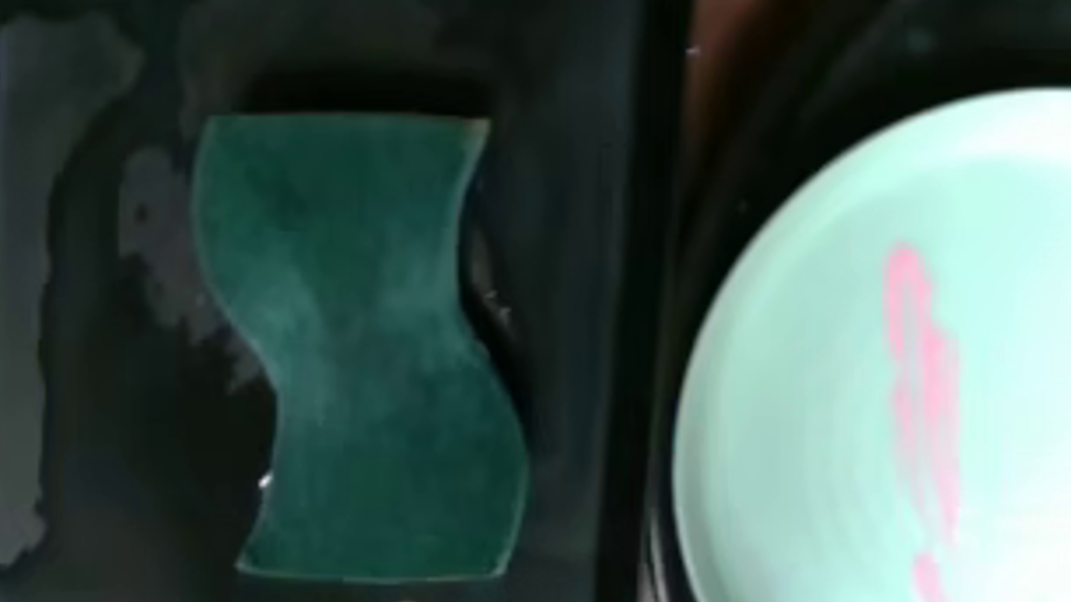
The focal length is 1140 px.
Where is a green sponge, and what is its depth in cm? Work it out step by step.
Position in the image: (330, 190)
Opposite edges: (331, 117), (389, 578)
Size in pixels = √((389 − 331)² + (578 − 117)²) = 465 px
Physical size ≈ 11.2 cm
Depth = focal length × physical size / size in pixels = 1140 × 11.2 / 465 = 27.5 cm
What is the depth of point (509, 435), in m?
0.279
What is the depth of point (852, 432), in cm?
30.1
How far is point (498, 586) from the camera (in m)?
0.307
